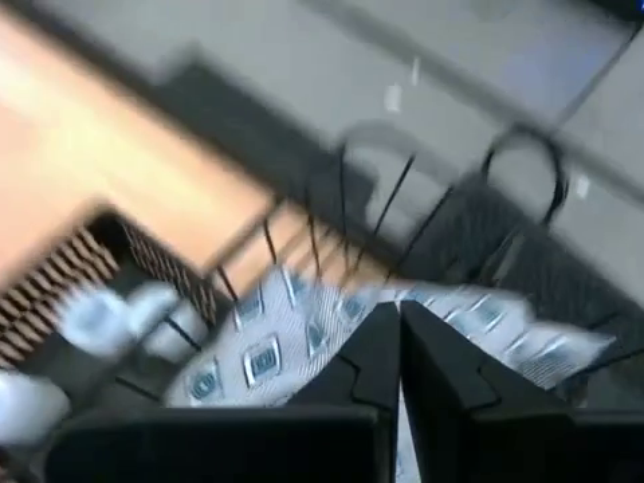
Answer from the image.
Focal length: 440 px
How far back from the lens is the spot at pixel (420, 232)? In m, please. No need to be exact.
0.31 m
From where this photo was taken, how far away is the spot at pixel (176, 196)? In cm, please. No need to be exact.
32 cm
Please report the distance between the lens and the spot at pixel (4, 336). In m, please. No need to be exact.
0.25 m
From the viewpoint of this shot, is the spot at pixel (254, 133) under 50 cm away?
yes
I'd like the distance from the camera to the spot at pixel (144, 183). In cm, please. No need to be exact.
32 cm
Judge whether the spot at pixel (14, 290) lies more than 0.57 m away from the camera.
no
